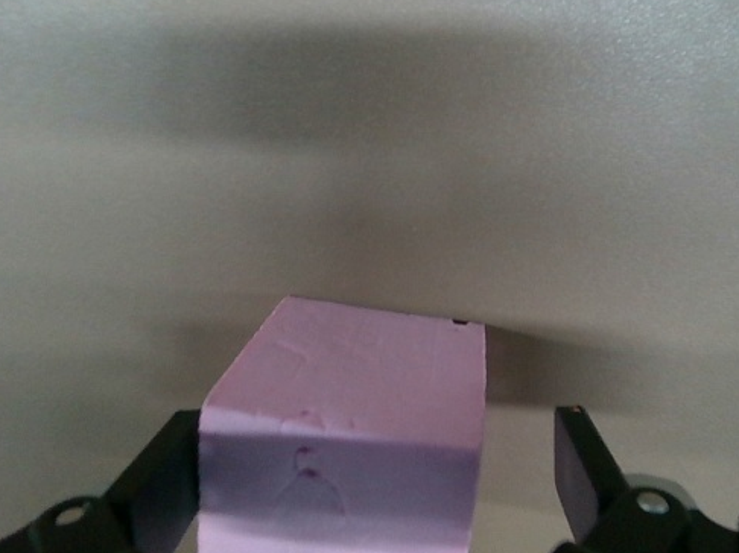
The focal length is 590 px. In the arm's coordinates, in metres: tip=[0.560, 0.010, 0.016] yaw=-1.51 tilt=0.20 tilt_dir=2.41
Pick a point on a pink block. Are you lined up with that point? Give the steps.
Pink block: at (342, 442)
Where the gripper would land: (383, 415)
Offset right in the picture ≈ 0.000 m
Offset up in the picture ≈ 0.020 m (measured in the arm's xy plane; from this camera angle, the point appears below the landing spot)
Picture right, in the arm's axes = (cos(yaw), sin(yaw)) = (cos(-1.51), sin(-1.51)) = (0.061, -0.998)
Picture up, in the arm's axes = (-sin(yaw), cos(yaw)) = (0.998, 0.061)
Move = offset right × picture right + offset up × picture up = 0.000 × (0.061, -0.998) + 0.020 × (0.998, 0.061) = (0.020, 0.001) m
Goal = tip + move = (0.560, 0.010) + (0.020, 0.001) = (0.580, 0.011) m
Distance to move = √(0.020² + 0.001²) = 0.02002 m
Lined up (within 0.02 m)? 0.02002 ≥ 0.02, so no
